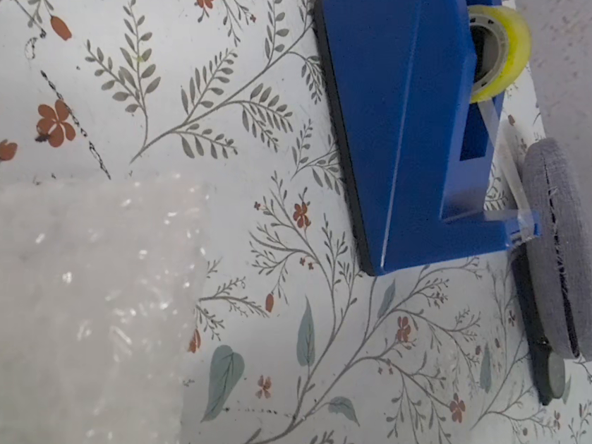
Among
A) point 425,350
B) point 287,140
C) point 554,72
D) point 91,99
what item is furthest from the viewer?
point 554,72

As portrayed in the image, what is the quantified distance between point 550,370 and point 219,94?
0.360 metres

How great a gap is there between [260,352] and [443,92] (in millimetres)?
154

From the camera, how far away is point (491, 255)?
0.404m

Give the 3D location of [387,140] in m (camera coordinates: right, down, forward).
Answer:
(0.042, -0.040, 0.290)

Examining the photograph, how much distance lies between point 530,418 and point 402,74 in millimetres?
274

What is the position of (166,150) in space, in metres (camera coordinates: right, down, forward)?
(-0.053, -0.028, 0.194)

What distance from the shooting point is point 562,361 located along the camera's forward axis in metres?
0.478

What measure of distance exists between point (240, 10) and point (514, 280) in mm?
297

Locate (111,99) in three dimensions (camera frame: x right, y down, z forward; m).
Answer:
(-0.071, -0.046, 0.177)

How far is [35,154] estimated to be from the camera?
14.9cm

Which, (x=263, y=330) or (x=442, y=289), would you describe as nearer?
(x=263, y=330)

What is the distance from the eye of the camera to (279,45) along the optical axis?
0.258 metres

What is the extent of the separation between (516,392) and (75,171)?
1.195ft

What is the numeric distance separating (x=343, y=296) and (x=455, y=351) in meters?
0.114

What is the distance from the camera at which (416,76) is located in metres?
0.286

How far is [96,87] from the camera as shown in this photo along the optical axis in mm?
172

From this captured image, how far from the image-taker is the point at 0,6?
14.7cm

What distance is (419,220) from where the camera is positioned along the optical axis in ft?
0.976

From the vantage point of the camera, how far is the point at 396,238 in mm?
293

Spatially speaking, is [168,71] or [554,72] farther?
[554,72]

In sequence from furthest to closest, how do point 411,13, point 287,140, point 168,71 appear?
point 411,13 → point 287,140 → point 168,71
